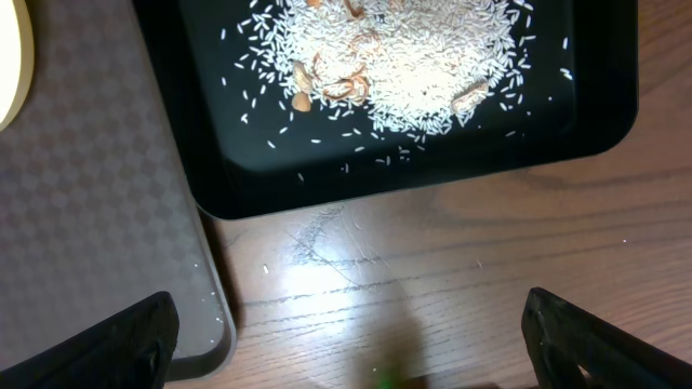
Operator: How far ahead along the tool axis is the black tray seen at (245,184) from the TCP?
(A) 16.8 cm
(B) 29.6 cm
Robot: A
Operator: What left-right shift would put the TCP in line with the black tray?
(A) right 7.3 cm
(B) left 7.3 cm
Robot: B
